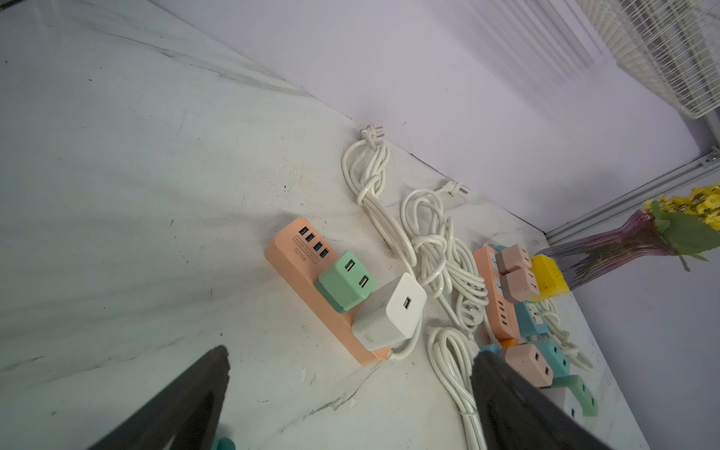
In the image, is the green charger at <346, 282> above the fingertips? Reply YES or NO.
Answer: YES.
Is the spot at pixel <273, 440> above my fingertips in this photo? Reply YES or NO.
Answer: NO.
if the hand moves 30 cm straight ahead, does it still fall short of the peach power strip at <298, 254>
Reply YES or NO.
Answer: NO.
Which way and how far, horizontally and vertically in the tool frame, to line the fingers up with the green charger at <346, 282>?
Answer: 0.7 cm to the left and 5.5 cm down.
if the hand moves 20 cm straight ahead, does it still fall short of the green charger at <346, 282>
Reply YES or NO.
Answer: NO.
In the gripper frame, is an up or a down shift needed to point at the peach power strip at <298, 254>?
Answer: Down.
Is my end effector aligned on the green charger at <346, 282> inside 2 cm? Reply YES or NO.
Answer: NO.
